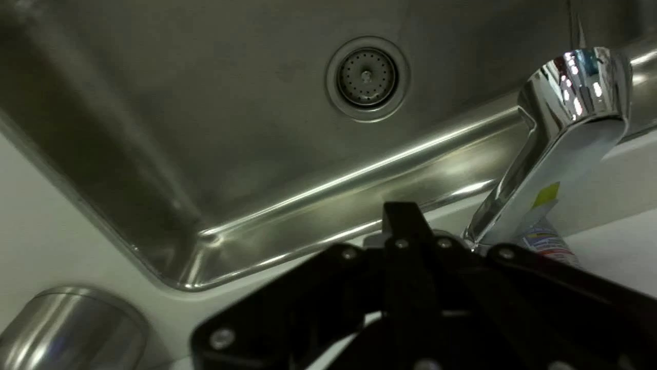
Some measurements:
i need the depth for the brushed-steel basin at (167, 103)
Around 52.6 centimetres

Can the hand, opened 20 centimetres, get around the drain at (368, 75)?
Yes

